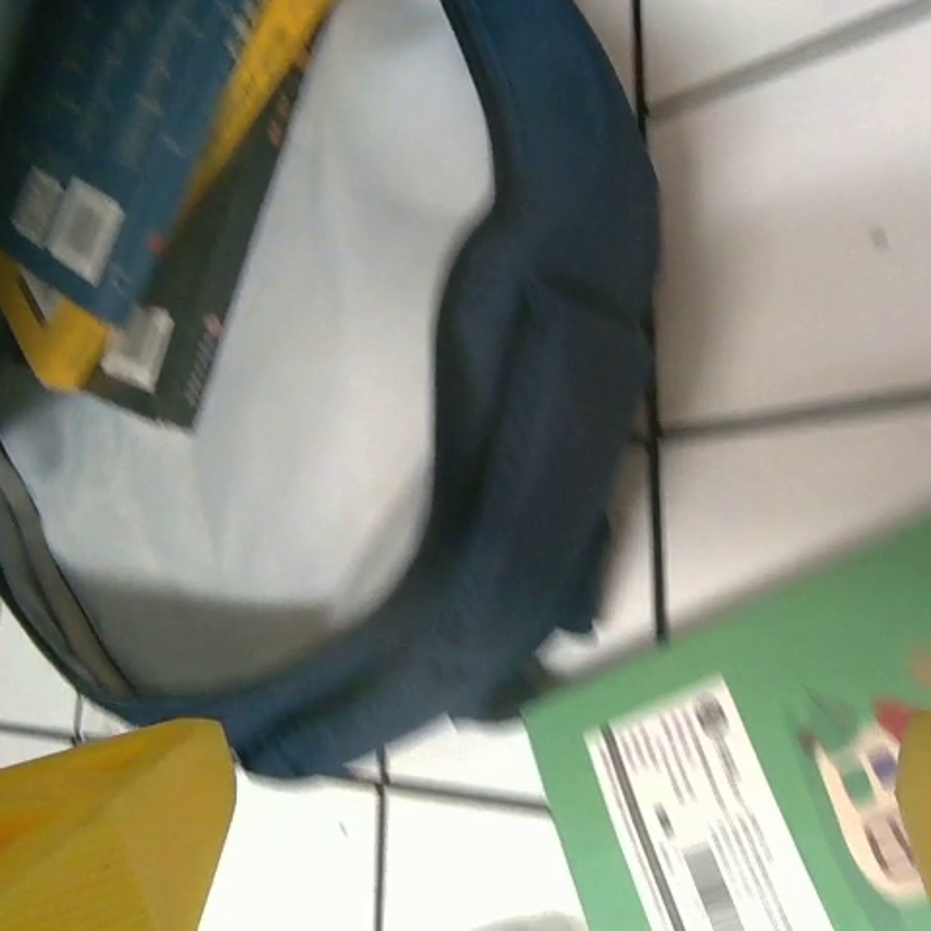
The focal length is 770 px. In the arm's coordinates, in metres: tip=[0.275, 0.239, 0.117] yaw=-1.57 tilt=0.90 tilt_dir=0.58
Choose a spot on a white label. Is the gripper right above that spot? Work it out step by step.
White label: at (712, 858)
Going straight down, the gripper lands at: (808, 713)
Gap right in the image ~ -0.025 m
Gap up in the image ~ -0.032 m
Image right, in the arm's axes = (cos(yaw), sin(yaw)) = (cos(-1.57), sin(-1.57)) = (0.001, -1.000)
Image up, in the arm's axes = (-sin(yaw), cos(yaw)) = (1.000, 0.001)
Move = gap right * image right + gap up * image up = -0.025 * (0.001, -1.000) + (-0.032) * (1.000, 0.001) = (-0.032, 0.025) m
Target = tip + move = (0.275, 0.239) + (-0.032, 0.025) = (0.243, 0.264) m
Distance to move = sqrt((-0.032)**2 + 0.025**2) = 0.041 m
Lined up (within 0.02 m)? 0.041 >= 0.02, so no
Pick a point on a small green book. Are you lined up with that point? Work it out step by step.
Small green book: at (716, 770)
Going straight down, the gripper lands at: (808, 713)
Gap right in the image ~ -0.023 m
Gap up in the image ~ -0.013 m
Image right, in the arm's axes = (cos(yaw), sin(yaw)) = (cos(-1.57), sin(-1.57)) = (0.001, -1.000)
Image up, in the arm's axes = (-sin(yaw), cos(yaw)) = (1.000, 0.001)
Move = gap right * image right + gap up * image up = -0.023 * (0.001, -1.000) + (-0.013) * (1.000, 0.001) = (-0.013, 0.023) m
Target = tip + move = (0.275, 0.239) + (-0.013, 0.023) = (0.262, 0.262) m
Distance to move = sqrt((-0.013)**2 + 0.023**2) = 0.026 m
Lined up (within 0.02 m)? 0.026 >= 0.02, so no
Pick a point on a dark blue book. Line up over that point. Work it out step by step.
Dark blue book: at (105, 125)
Going straight down, the gripper lands at: (808, 713)
Gap right in the image ~ -0.212 m
Gap up in the image ~ 0.205 m
Image right, in the arm's axes = (cos(yaw), sin(yaw)) = (cos(-1.57), sin(-1.57)) = (0.001, -1.000)
Image up, in the arm's axes = (-sin(yaw), cos(yaw)) = (1.000, 0.001)
Move = gap right * image right + gap up * image up = -0.212 * (0.001, -1.000) + 0.205 * (1.000, 0.001) = (0.205, 0.212) m
Target = tip + move = (0.275, 0.239) + (0.205, 0.212) = (0.480, 0.451) m
Distance to move = sqrt(0.205**2 + 0.212**2) = 0.295 m
Lined up before the move (within 0.02 m)? 0.295 >= 0.02, so no
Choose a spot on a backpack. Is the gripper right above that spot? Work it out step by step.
Backpack: at (483, 286)
Going straight down, the gripper lands at: (808, 713)
Gap right in the image ~ -0.047 m
Gap up in the image ~ 0.095 m
Image right, in the arm's axes = (cos(yaw), sin(yaw)) = (cos(-1.57), sin(-1.57)) = (0.001, -1.000)
Image up, in the arm's axes = (-sin(yaw), cos(yaw)) = (1.000, 0.001)
Move = gap right * image right + gap up * image up = -0.047 * (0.001, -1.000) + 0.095 * (1.000, 0.001) = (0.095, 0.047) m
Target = tip + move = (0.275, 0.239) + (0.095, 0.047) = (0.370, 0.286) m
Distance to move = sqrt(0.095**2 + 0.047**2) = 0.106 m
Lined up (within 0.02 m)? 0.106 >= 0.02, so no
